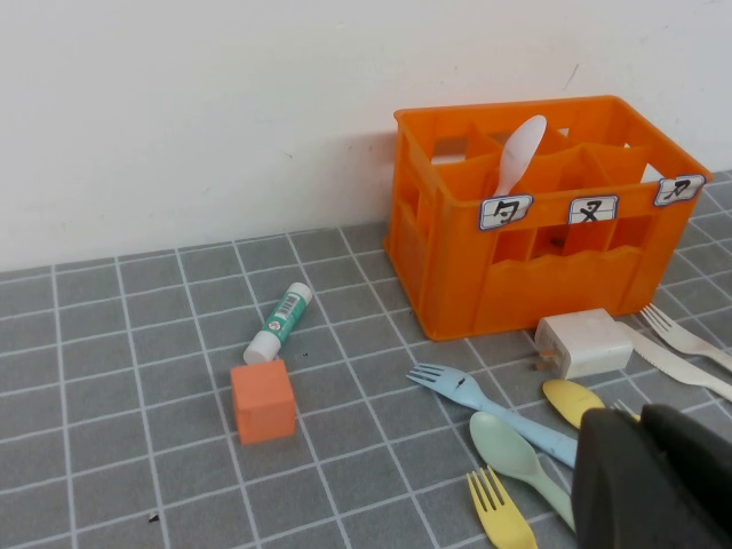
Measured across, the orange block @ (263, 395) comes to thirty-eight millimetres.
